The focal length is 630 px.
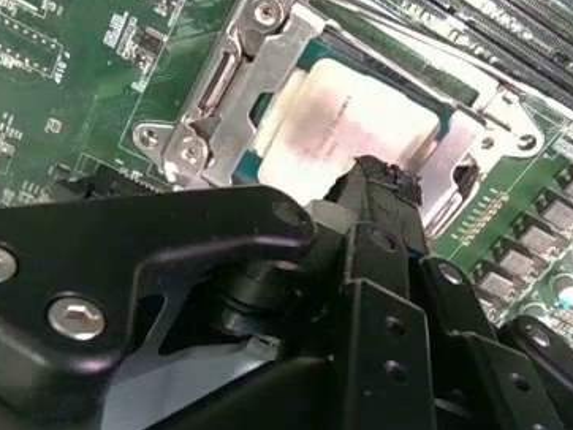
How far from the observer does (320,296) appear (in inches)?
4.34

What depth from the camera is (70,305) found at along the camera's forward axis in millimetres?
72

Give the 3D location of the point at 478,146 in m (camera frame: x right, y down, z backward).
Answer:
(0.054, -0.019, -0.173)

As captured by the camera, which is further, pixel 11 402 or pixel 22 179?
pixel 22 179

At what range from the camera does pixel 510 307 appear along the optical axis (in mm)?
211

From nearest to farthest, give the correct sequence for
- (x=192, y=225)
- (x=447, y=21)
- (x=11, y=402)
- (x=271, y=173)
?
(x=11, y=402), (x=192, y=225), (x=447, y=21), (x=271, y=173)

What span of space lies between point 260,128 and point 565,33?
0.277 ft

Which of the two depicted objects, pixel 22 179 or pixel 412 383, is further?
pixel 22 179

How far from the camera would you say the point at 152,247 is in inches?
3.44

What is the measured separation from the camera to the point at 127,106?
0.182 m

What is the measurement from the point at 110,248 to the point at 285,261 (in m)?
0.034

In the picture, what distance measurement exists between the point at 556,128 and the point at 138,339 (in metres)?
0.134

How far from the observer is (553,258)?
0.198m

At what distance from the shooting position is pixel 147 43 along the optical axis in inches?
6.77

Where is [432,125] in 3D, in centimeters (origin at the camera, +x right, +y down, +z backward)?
(3.9, -2.4, -16.7)

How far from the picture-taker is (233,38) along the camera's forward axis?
0.537ft

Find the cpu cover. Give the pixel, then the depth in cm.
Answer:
(244, 76), 16.8 cm
